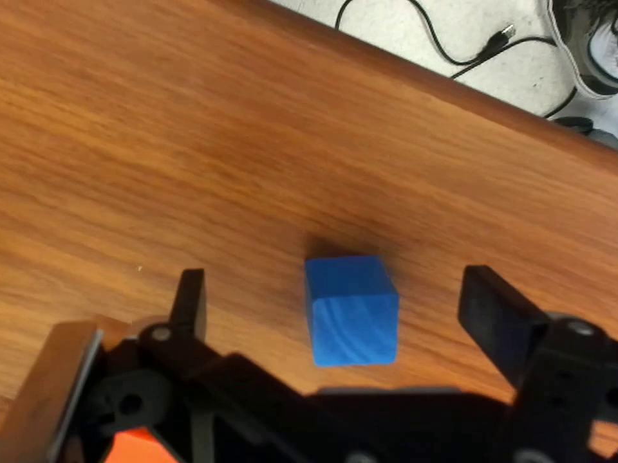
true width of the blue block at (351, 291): 1.2 inches
